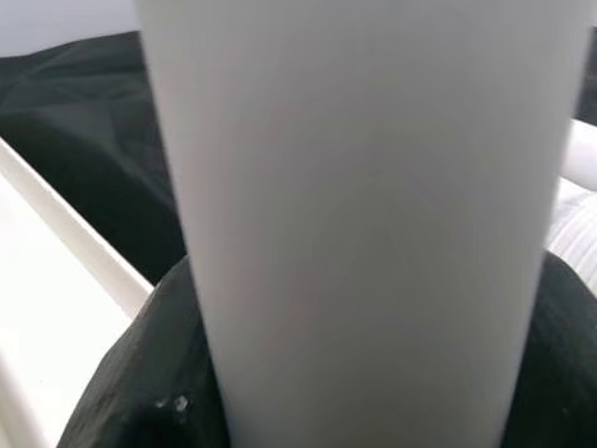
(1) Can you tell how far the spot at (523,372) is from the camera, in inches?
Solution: 2.4 inches.
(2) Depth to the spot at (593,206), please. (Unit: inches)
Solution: 6.2 inches.
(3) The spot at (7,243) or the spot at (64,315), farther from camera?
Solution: The spot at (7,243).
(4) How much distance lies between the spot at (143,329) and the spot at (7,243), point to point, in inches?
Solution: 7.4 inches.
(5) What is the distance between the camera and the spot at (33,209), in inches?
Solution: 9.4 inches.
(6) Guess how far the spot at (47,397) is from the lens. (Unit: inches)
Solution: 6.0 inches.
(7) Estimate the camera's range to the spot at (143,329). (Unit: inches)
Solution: 2.5 inches.
